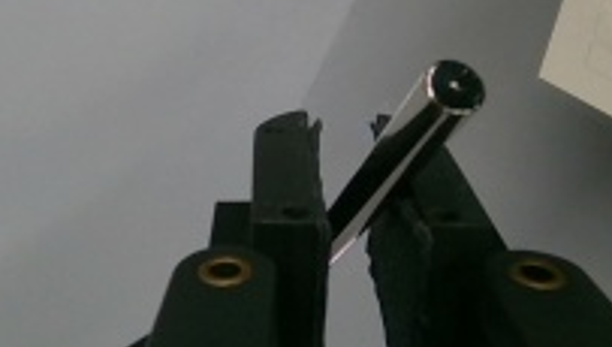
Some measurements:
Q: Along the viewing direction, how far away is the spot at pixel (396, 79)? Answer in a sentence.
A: It's roughly 25.8 centimeters from the lens.
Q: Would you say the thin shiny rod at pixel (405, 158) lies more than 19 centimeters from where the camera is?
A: Nope
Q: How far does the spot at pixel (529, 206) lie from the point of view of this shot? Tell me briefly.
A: 23.0 centimeters.
